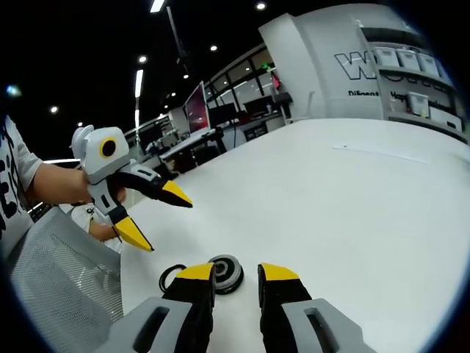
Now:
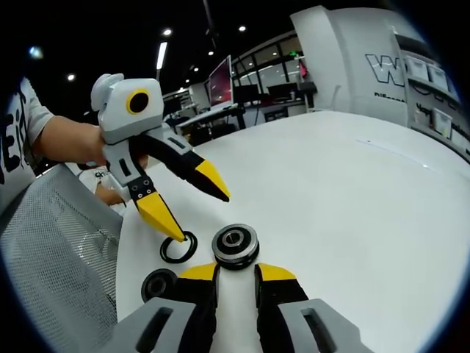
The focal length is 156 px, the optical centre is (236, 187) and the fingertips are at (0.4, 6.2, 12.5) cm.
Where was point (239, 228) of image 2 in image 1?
[223, 259]
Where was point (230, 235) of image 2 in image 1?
[217, 266]
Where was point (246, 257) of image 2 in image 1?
[232, 283]
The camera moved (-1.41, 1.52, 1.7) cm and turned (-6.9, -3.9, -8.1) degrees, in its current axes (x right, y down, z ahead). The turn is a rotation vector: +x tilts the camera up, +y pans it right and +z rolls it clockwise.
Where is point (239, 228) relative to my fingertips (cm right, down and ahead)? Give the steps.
Match in image 1: (223, 259)
Lens distortion: too large to triangulate
Depth ≈ 14.1 cm
Right of the camera = (x - centre x) × depth / focal length = (239 - 236) × 14.1 / 156 = 0.3 cm
Down from the camera = (y - centre y) × depth / focal length = (228 - 187) × 14.1 / 156 = 3.7 cm
Offset = (right, down, depth) - fingertips = (0.3, 3.7, 14.1) - (0.4, 6.2, 12.5) = (-0.1, -2.5, 1.6) cm
Would closing now pinch that exact spot? no
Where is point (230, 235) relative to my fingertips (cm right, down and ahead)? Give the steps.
Match in image 1: (217, 266)
Lens distortion: too large to triangulate
Depth ≈ 13.5 cm
Right of the camera = (x - centre x) × depth / focal length = (230 - 236) × 13.5 / 156 = -0.5 cm
Down from the camera = (y - centre y) × depth / focal length = (235 - 187) × 13.5 / 156 = 4.2 cm
Offset = (right, down, depth) - fingertips = (-0.5, 4.2, 13.5) - (0.4, 6.2, 12.5) = (-0.9, -2.0, 1.0) cm
Would closing now pinch that exact spot? no
